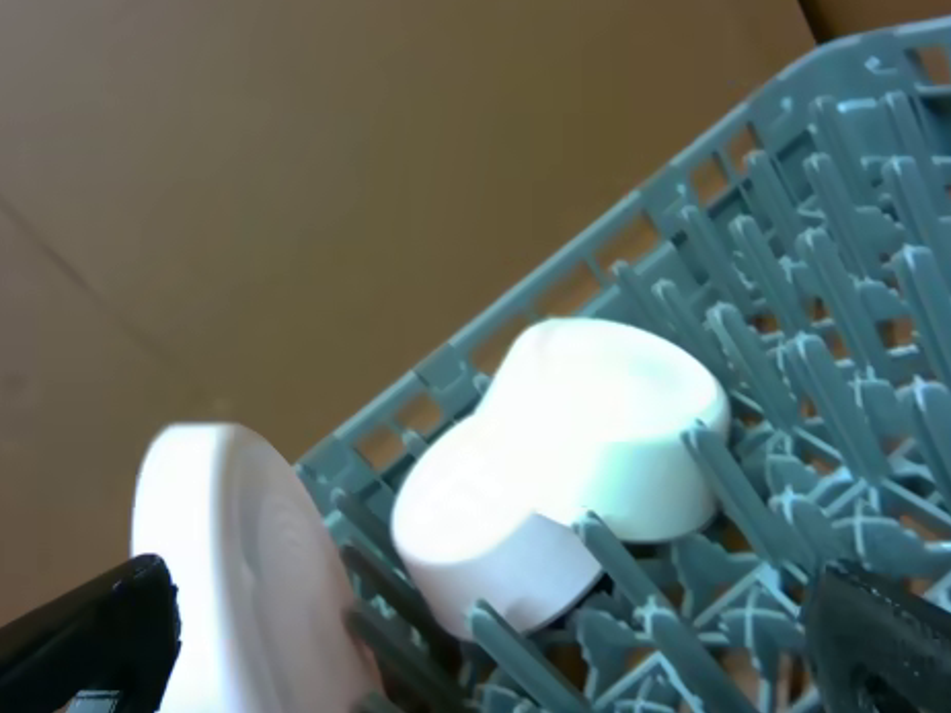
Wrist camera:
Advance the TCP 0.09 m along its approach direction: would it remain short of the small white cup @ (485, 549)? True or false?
True
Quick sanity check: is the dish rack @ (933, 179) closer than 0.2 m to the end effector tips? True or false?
False
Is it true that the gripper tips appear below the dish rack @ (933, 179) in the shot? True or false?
True
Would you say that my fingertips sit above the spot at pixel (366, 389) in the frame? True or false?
False
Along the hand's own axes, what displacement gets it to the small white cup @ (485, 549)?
0.003 m left, then 0.117 m down, then 0.142 m forward
